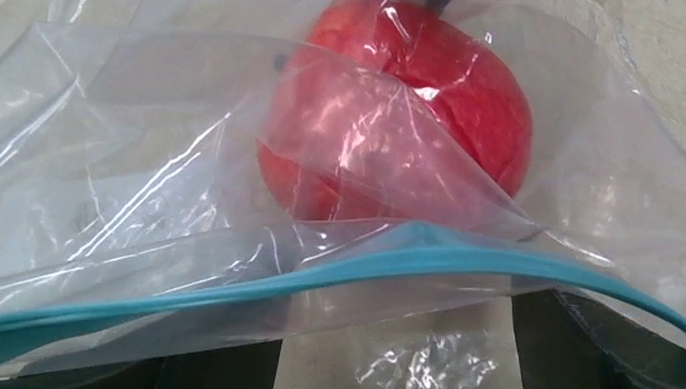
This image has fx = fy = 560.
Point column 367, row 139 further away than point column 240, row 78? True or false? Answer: False.
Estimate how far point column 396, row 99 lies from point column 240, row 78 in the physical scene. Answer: Roughly 3.4 inches.
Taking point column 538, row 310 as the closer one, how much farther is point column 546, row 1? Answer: Roughly 3.4 inches.
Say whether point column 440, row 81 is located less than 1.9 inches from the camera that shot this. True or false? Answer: False.
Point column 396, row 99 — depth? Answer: Roughly 4.7 inches.
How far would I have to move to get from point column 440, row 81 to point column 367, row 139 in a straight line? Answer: Roughly 0.8 inches.
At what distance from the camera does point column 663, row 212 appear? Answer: Roughly 6.8 inches.
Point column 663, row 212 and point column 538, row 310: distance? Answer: Roughly 3.6 inches.
